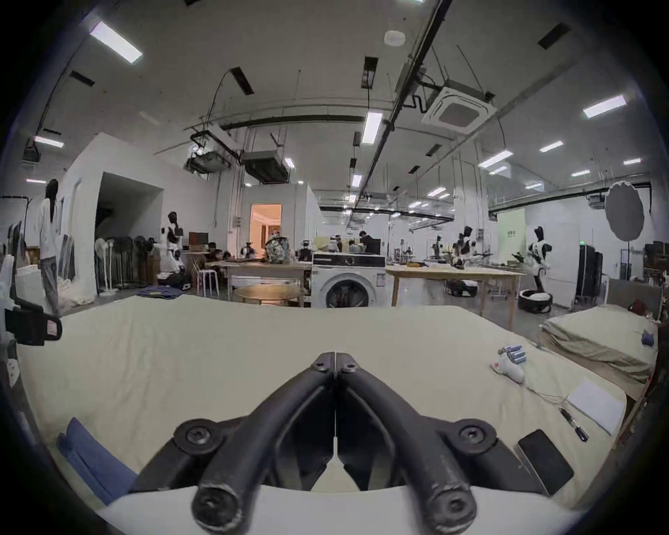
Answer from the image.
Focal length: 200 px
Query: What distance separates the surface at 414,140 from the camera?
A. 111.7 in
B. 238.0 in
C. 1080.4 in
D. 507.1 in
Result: B
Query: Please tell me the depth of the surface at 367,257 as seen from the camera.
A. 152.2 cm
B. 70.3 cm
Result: A
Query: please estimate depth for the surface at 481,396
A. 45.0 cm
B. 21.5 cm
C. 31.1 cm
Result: C
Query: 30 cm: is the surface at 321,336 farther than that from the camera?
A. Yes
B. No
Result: A
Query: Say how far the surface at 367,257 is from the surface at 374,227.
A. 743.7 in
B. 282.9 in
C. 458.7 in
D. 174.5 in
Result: B
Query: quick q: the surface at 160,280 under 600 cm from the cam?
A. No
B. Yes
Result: B
